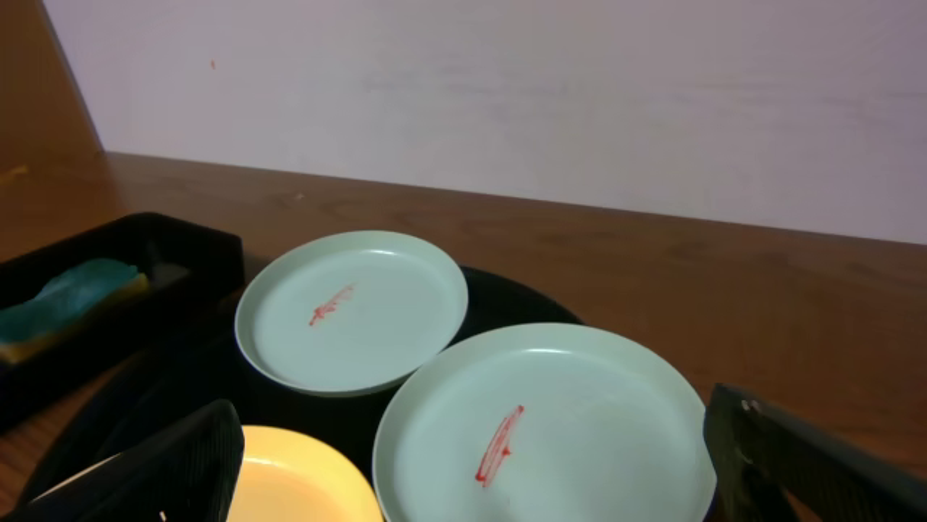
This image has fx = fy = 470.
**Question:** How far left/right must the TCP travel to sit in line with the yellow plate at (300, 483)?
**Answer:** left 9.1 cm

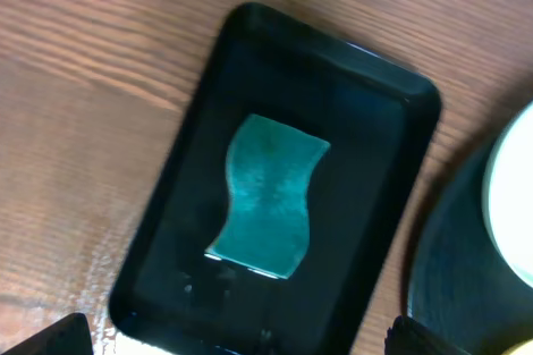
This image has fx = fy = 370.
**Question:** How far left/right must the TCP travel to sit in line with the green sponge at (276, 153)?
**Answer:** right 2.9 cm

